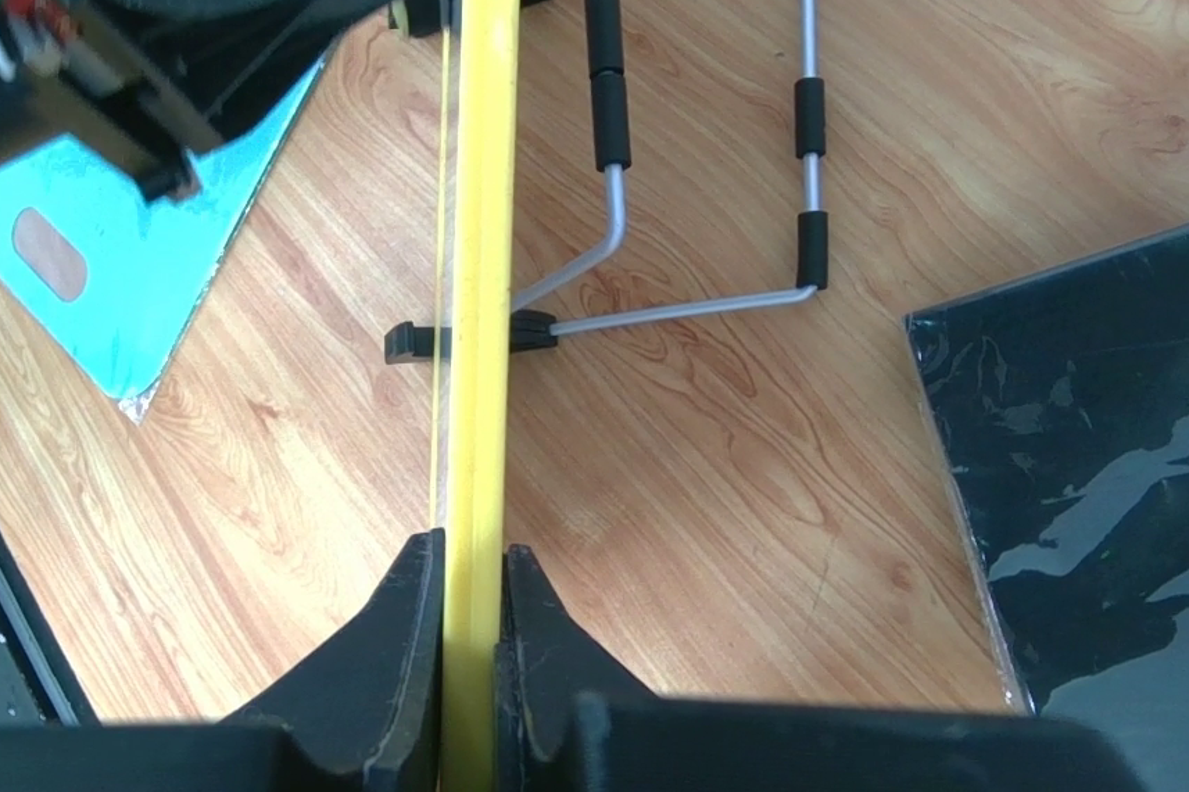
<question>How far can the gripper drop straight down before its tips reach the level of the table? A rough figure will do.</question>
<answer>209 millimetres</answer>
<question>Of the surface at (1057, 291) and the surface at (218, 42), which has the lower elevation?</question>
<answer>the surface at (1057, 291)</answer>
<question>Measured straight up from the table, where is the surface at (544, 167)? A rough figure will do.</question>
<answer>0 millimetres</answer>
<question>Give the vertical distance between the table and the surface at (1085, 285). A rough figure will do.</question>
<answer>19 millimetres</answer>
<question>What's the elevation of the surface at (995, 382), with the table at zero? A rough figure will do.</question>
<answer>16 millimetres</answer>
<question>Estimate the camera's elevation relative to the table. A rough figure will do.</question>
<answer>340 millimetres</answer>
